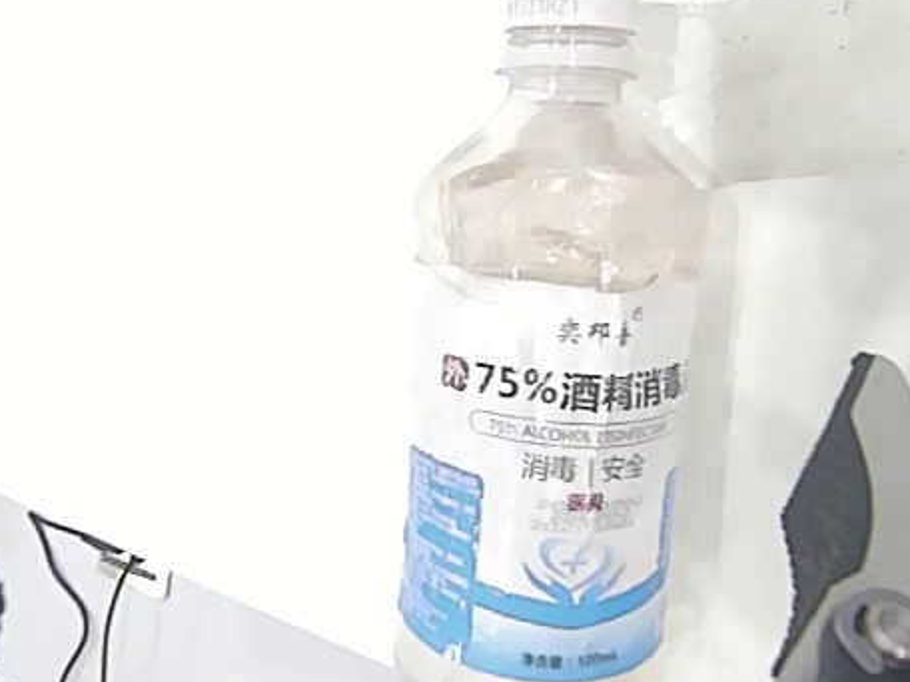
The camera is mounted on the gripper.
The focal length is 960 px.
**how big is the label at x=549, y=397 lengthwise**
8.9 cm

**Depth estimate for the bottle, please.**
19.6 cm

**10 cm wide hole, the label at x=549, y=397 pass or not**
yes

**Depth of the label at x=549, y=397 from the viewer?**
20.2 cm

